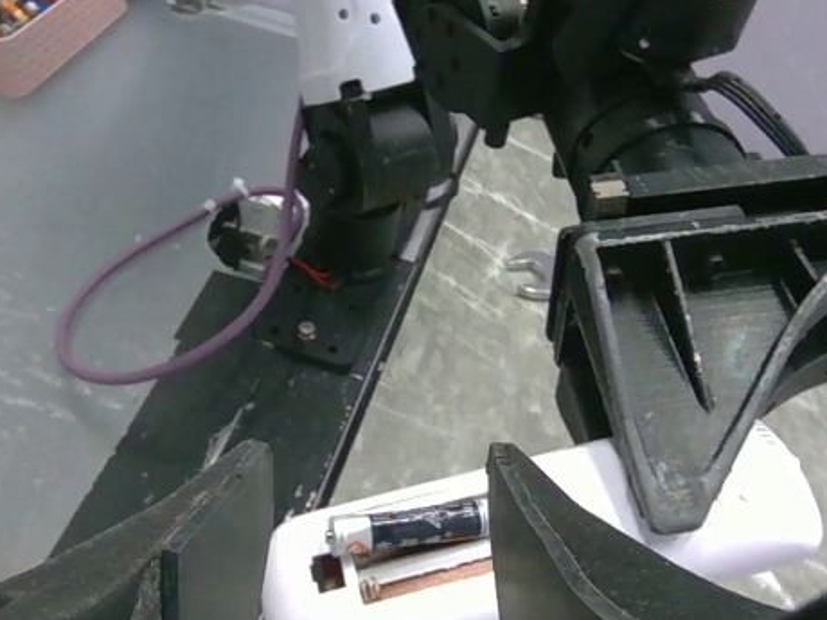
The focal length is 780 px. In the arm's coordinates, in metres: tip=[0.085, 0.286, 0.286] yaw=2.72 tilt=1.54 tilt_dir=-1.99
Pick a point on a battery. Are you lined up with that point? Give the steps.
Battery: pixel (446, 522)
Going straight down, the gripper lands at: (349, 569)
Offset right in the image ≈ 0.023 m
Offset up in the image ≈ 0.010 m
Image right, in the arm's axes = (cos(yaw), sin(yaw)) = (cos(2.72), sin(2.72)) = (-0.912, 0.409)
Image up, in the arm's axes = (-sin(yaw), cos(yaw)) = (-0.409, -0.912)
Move = offset right × image right + offset up × image up = 0.023 × (-0.912, 0.409) + 0.010 × (-0.409, -0.912) = (-0.025, 0.000) m
Target = tip + move = (0.085, 0.286) + (-0.025, 0.000) = (0.060, 0.286) m
Length of the move = √((-0.025)² + 0.000²) = 0.025 m
Lined up (within 0.02 m)? 0.025 ≥ 0.02, so no
